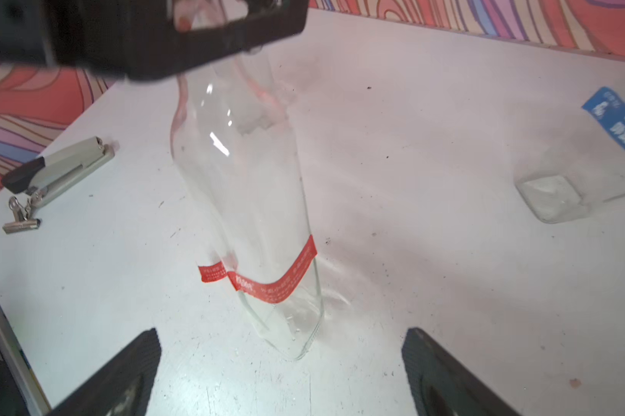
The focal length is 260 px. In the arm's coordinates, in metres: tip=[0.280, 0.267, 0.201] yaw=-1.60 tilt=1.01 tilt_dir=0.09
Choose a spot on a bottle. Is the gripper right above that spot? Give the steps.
Bottle: pixel (577, 179)
Going straight down, the gripper lands at: (319, 355)
Offset right in the picture: about 0.291 m
Offset up in the picture: about 0.158 m
Picture right, in the arm's axes = (cos(yaw), sin(yaw)) = (cos(-1.60), sin(-1.60)) = (-0.029, -1.000)
Picture up, in the arm's axes = (-sin(yaw), cos(yaw)) = (1.000, -0.029)
Move = offset right * picture right + offset up * picture up = 0.291 * (-0.029, -1.000) + 0.158 * (1.000, -0.029) = (0.150, -0.296) m
New position = tip + move = (0.280, 0.267) + (0.150, -0.296) = (0.430, -0.029) m
Distance to move = sqrt(0.150^2 + (-0.296)^2) = 0.332 m
Lined up (within 0.02 m)? 0.332 >= 0.02, so no
